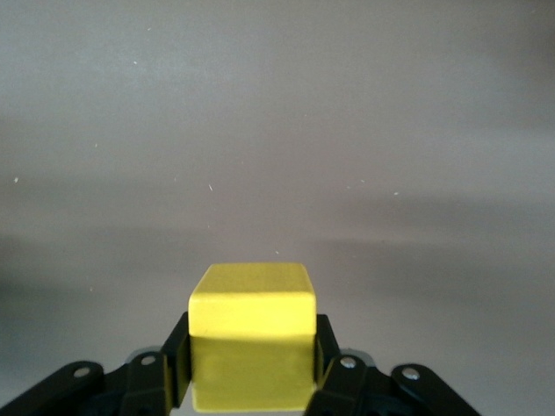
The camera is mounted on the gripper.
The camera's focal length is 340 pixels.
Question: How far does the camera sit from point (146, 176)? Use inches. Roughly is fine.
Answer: approx. 14 in

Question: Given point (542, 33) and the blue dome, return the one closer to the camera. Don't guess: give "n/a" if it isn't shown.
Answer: n/a

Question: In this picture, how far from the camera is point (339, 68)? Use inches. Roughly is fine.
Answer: approx. 13 in

